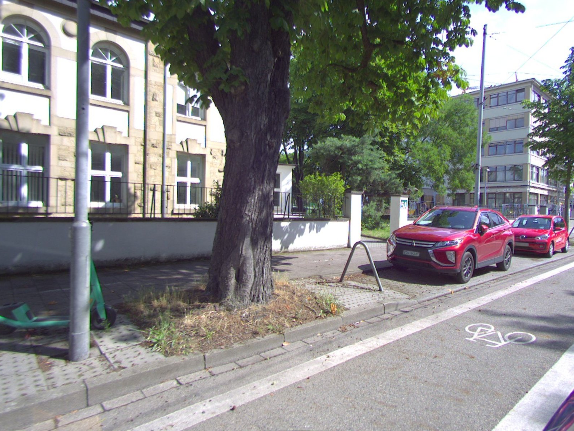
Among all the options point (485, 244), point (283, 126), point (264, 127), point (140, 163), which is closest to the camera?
point (264, 127)

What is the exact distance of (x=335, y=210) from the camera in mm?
13201

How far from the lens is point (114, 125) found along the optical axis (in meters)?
13.2

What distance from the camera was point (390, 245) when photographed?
8.51 meters

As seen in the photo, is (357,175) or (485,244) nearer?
(485,244)

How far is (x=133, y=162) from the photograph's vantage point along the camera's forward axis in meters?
13.6

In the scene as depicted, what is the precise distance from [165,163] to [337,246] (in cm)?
755

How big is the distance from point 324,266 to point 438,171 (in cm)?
2269

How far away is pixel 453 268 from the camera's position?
7.31 m

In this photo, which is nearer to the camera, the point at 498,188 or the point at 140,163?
the point at 140,163

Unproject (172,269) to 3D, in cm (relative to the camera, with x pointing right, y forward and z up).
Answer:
(-242, 764, -109)

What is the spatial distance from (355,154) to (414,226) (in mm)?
13212

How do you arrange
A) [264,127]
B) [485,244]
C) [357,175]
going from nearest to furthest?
1. [264,127]
2. [485,244]
3. [357,175]

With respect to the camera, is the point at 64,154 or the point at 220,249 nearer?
the point at 220,249

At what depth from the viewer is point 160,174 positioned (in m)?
14.2

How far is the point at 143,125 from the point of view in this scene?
13827 mm

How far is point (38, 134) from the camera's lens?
11960 mm

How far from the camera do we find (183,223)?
8562 millimetres

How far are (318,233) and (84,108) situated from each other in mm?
8607

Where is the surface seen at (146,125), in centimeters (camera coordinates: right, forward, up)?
(-537, 1382, 330)

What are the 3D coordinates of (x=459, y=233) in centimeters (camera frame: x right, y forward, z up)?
(372, 752, -39)

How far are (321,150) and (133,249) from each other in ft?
48.2

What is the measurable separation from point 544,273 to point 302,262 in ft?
20.6
